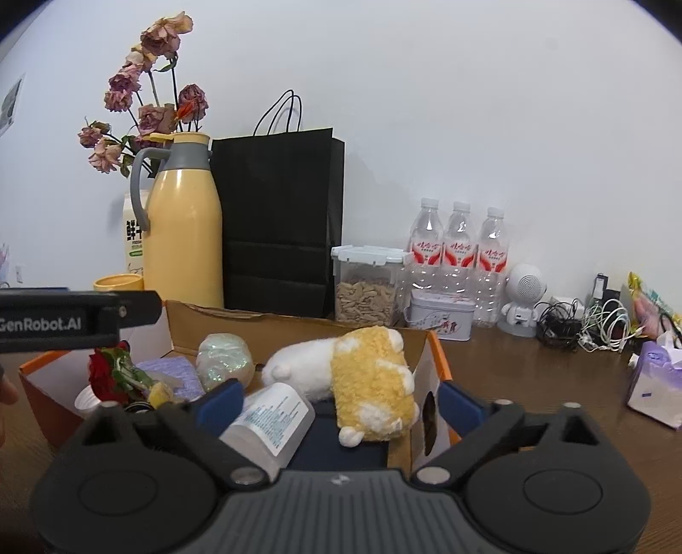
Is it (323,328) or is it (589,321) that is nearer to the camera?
(323,328)

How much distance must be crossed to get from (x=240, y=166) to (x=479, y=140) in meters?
0.449

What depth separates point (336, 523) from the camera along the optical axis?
43 mm

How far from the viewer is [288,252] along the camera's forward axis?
522 mm

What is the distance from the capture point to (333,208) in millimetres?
507

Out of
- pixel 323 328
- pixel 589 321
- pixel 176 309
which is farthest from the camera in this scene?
pixel 589 321

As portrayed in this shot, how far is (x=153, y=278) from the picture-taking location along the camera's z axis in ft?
1.396

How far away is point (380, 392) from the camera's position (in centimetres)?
19.0

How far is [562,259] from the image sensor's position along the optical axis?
1.731 ft

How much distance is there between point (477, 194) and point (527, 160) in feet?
0.445

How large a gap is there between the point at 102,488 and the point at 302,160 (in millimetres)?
516

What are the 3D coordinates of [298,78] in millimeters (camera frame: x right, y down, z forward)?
(-91, -479, 530)

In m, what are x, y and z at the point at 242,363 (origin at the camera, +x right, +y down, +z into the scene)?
(-0.090, 0.050, 0.276)

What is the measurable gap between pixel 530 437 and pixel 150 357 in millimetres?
382

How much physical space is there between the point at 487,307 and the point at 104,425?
58.1 cm

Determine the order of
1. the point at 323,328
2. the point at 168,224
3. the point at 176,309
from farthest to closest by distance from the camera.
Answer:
the point at 168,224
the point at 176,309
the point at 323,328

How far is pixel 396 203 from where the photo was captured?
572 mm

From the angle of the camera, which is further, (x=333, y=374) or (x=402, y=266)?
(x=402, y=266)

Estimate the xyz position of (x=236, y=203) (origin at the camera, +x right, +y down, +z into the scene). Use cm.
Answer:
(-19.0, -18.8, 52.7)

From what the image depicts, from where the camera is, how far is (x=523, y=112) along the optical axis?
18.18 inches

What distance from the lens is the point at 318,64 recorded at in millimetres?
514

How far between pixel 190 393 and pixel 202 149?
38.1cm

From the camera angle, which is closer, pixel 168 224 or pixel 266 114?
pixel 168 224
